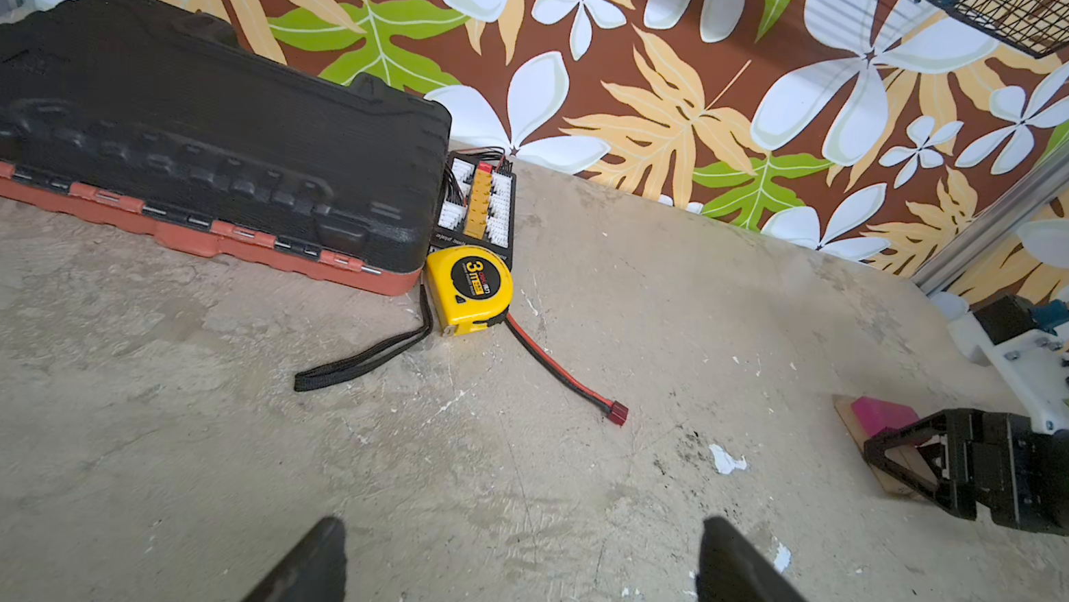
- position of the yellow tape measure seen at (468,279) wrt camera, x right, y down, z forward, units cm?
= (-3.7, -0.3, 31.3)
